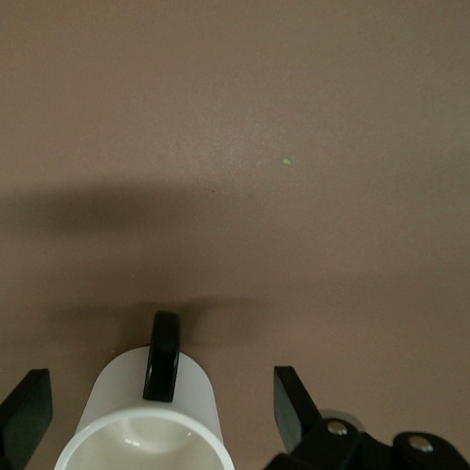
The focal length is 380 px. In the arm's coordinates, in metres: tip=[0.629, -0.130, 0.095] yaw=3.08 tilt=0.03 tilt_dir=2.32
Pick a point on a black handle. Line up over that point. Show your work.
Black handle: at (162, 367)
Going straight down, the gripper lands at: (165, 327)
Offset right in the image ≈ -0.002 m
Offset up in the image ≈ -0.016 m
Image right, in the arm's axes = (cos(yaw), sin(yaw)) = (cos(3.08), sin(3.08)) = (-0.998, 0.062)
Image up, in the arm's axes = (-sin(yaw), cos(yaw)) = (-0.062, -0.998)
Move = offset right * image right + offset up * image up = -0.002 * (-0.998, 0.062) + (-0.016) * (-0.062, -0.998) = (0.003, 0.016) m
New position = tip + move = (0.629, -0.130) + (0.003, 0.016) = (0.632, -0.114) m
Length of the move = sqrt(0.003^2 + 0.016^2) = 0.016 m
Lined up before the move (within 0.02 m)? 0.016 < 0.02, so yes
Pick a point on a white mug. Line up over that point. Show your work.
White mug: at (127, 431)
Going straight down, the gripper lands at: (165, 327)
Offset right in the image ≈ -0.030 m
Offset up in the image ≈ -0.095 m
Image right, in the arm's axes = (cos(yaw), sin(yaw)) = (cos(3.08), sin(3.08)) = (-0.998, 0.062)
Image up, in the arm's axes = (-sin(yaw), cos(yaw)) = (-0.062, -0.998)
Move = offset right * image right + offset up * image up = -0.030 * (-0.998, 0.062) + (-0.095) * (-0.062, -0.998) = (0.036, 0.093) m
New position = tip + move = (0.629, -0.130) + (0.036, 0.093) = (0.665, -0.037) m
Length of the move = sqrt(0.036^2 + 0.093^2) = 0.100 m
Lined up before the move (within 0.02 m)? 0.100 >= 0.02, so no
